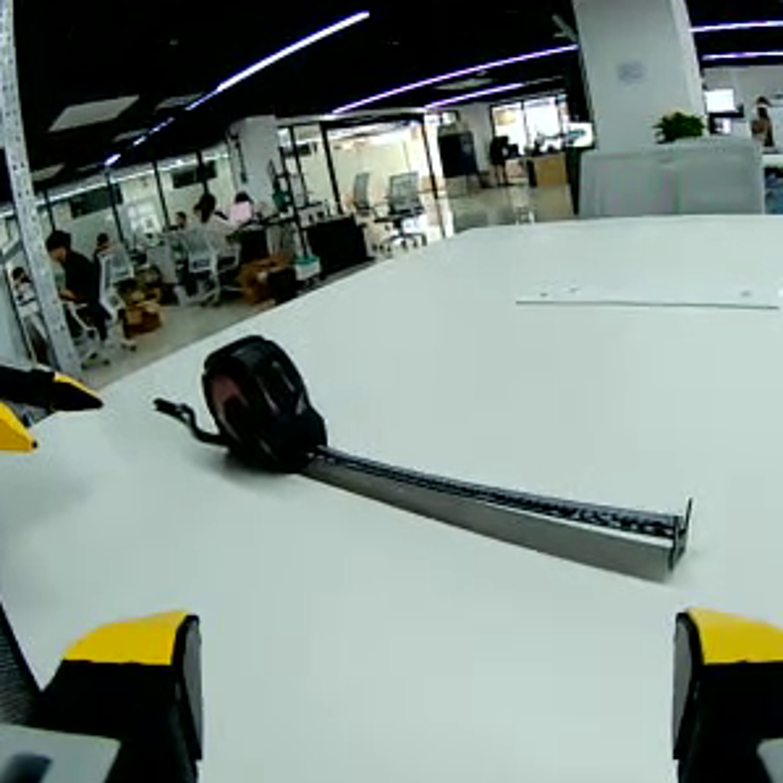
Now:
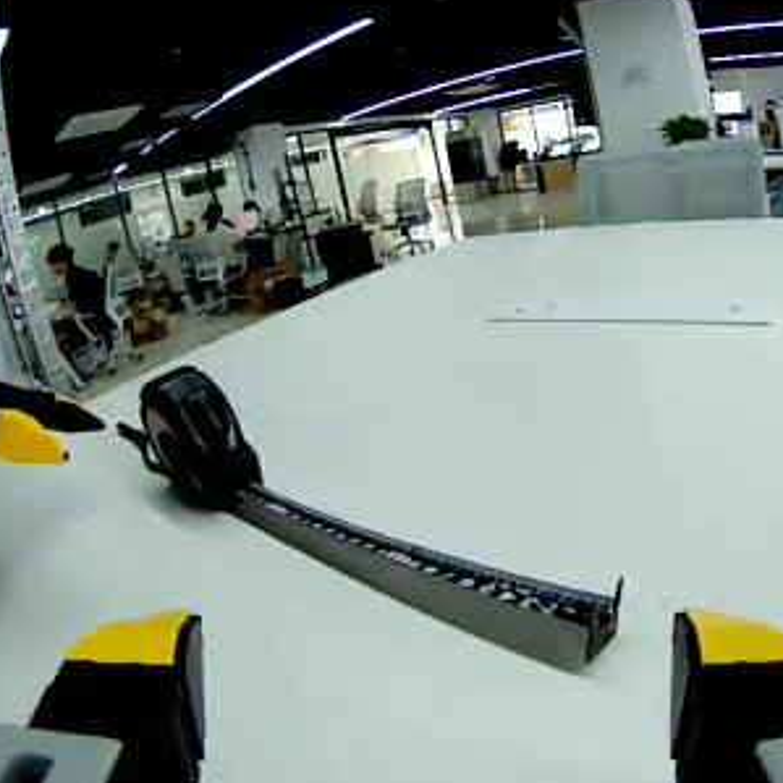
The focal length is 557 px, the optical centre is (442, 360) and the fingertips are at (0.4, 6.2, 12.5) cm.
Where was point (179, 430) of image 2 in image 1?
[251, 395]
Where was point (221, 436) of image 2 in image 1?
[292, 400]
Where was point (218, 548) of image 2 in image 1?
[287, 508]
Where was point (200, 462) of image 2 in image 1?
[268, 427]
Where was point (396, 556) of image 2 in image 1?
[482, 499]
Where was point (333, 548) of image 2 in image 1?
[417, 497]
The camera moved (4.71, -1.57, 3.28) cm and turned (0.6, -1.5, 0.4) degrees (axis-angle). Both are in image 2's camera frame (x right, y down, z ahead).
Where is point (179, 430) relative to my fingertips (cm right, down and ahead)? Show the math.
In image 1: (251, 395)
Lens distortion: too large to triangulate
Depth ≈ 31.1 cm
Right of the camera ≈ -16.0 cm
Down from the camera ≈ 4.3 cm
Offset = (right, down, depth) − fingertips = (-16.0, 4.3, 31.1) − (0.4, 6.2, 12.5) = (-16.4, -1.9, 18.6) cm
If I closed now, would that point be between the fingertips? no
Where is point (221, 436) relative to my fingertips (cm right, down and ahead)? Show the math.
In image 1: (292, 400)
Lens distortion: too large to triangulate
Depth ≈ 31.9 cm
Right of the camera ≈ -13.5 cm
Down from the camera ≈ 4.6 cm
Offset = (right, down, depth) − fingertips = (-13.5, 4.6, 31.9) − (0.4, 6.2, 12.5) = (-13.9, -1.6, 19.4) cm
If I closed now, would that point be between the fingertips? no
